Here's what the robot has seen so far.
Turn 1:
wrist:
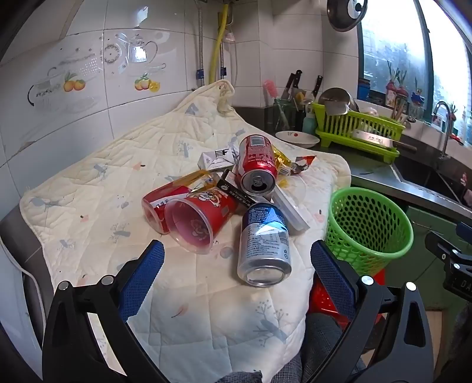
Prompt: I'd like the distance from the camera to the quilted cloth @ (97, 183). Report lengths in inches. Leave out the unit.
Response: 14.3

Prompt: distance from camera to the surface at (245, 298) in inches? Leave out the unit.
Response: 7.9

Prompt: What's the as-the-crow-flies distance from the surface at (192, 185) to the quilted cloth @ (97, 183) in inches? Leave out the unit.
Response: 11.0

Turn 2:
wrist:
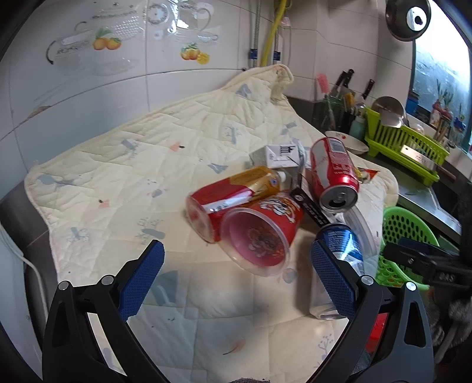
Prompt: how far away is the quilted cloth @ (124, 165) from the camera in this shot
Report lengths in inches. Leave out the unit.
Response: 12.9

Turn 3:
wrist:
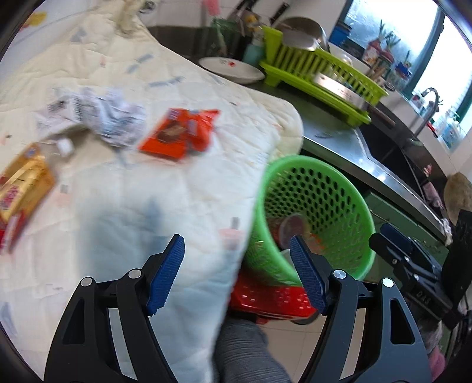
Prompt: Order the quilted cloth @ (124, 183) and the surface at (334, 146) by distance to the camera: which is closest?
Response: quilted cloth @ (124, 183)

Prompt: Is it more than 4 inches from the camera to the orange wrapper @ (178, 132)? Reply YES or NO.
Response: YES

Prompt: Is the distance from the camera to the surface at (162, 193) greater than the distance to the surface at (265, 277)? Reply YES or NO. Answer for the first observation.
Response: YES

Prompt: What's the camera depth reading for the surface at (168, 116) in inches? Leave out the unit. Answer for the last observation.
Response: 9.6

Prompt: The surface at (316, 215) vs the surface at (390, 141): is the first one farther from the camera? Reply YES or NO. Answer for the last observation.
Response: NO

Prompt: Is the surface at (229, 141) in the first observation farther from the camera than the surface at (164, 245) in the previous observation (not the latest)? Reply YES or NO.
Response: YES

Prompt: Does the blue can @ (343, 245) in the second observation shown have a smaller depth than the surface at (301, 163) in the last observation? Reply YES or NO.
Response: YES

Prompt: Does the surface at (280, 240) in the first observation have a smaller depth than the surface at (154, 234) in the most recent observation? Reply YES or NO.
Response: NO

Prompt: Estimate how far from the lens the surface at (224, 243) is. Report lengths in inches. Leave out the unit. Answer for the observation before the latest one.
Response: 9.2

